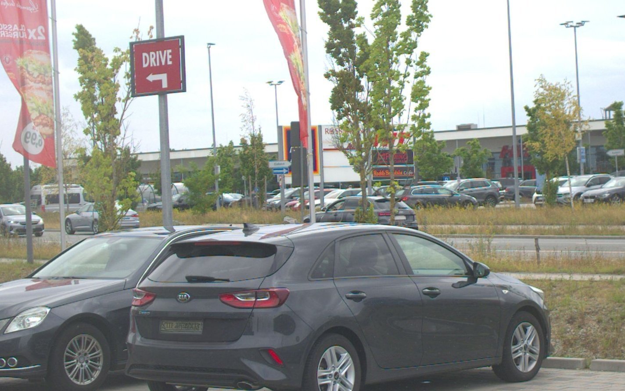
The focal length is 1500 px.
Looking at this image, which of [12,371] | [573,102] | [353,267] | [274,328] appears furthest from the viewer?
[573,102]

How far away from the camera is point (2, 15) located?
28.6 meters

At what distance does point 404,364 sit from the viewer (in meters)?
11.8

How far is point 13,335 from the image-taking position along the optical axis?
13.0 meters

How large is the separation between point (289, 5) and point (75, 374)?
11.0 m

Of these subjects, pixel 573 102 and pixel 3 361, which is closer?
pixel 3 361

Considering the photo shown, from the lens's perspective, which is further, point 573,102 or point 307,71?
point 573,102

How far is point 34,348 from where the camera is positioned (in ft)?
42.0

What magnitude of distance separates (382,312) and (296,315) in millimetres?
952

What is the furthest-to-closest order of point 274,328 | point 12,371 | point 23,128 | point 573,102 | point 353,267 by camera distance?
point 573,102, point 23,128, point 12,371, point 353,267, point 274,328

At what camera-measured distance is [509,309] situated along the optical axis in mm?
12902

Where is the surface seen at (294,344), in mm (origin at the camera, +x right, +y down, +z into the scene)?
(-133, 1072, 10905)

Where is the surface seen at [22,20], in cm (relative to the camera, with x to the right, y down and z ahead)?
(-554, -332, 2886)

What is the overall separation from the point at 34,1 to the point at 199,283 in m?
18.8

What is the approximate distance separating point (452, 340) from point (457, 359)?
201 millimetres

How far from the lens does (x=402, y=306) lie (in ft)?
38.5

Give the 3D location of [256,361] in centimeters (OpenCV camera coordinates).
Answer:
(-41, 120, 1092)

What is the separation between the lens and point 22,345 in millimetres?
12926

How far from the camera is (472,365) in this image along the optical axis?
12511 mm

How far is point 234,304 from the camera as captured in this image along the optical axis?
10.9 meters

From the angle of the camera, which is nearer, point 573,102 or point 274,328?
point 274,328

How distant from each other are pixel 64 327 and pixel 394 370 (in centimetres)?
306

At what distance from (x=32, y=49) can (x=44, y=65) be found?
38 cm
